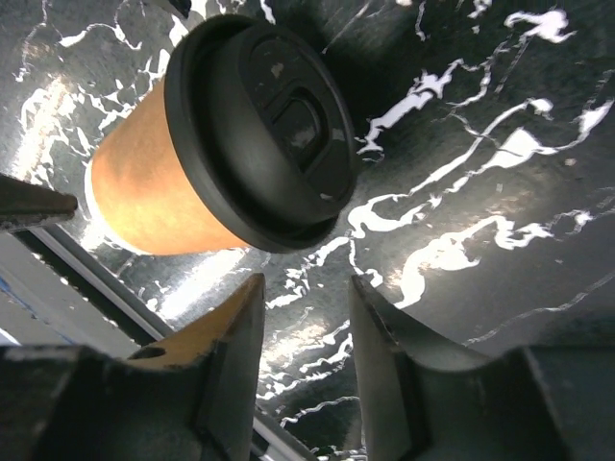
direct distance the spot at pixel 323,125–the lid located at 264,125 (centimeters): 4.6
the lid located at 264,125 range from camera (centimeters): 10.7
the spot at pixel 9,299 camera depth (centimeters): 32.2
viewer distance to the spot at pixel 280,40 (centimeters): 13.1
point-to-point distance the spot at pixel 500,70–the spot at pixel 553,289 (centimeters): 11.2
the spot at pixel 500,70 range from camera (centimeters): 15.3
